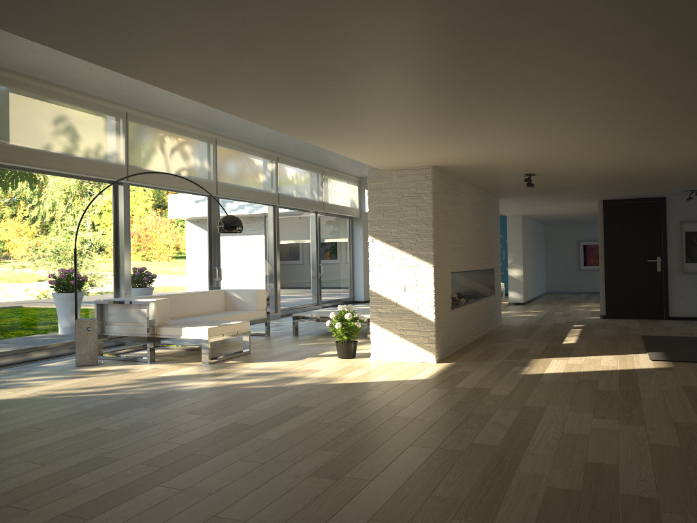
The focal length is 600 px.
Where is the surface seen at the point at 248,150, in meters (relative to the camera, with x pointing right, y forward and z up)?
(-1.69, 10.25, 1.75)

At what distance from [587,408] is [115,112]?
634cm

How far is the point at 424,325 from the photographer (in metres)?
5.99

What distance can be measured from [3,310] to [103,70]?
2.70m

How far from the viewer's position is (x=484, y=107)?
12.2 feet

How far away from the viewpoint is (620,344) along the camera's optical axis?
697 cm

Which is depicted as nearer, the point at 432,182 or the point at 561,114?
the point at 561,114

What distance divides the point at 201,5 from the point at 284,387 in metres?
3.39

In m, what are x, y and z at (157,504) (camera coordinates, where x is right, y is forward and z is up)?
(-0.81, 2.57, -1.07)

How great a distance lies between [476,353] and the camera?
6.56m

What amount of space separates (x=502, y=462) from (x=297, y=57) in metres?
2.20

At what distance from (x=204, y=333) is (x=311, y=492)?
3.71 meters

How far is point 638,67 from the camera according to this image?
2.99 meters

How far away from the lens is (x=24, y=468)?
120 inches

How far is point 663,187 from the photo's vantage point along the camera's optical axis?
828 centimetres

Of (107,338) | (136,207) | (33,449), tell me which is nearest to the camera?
(33,449)

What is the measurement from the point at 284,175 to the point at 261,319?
384cm

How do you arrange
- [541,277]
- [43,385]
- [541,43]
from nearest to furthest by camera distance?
[541,43] → [43,385] → [541,277]

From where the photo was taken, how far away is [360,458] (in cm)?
312

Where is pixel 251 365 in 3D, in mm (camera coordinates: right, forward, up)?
(-970, 6037, -1116)

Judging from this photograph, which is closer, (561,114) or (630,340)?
(561,114)

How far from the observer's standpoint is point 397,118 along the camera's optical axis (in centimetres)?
395

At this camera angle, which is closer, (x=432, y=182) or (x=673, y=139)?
(x=673, y=139)
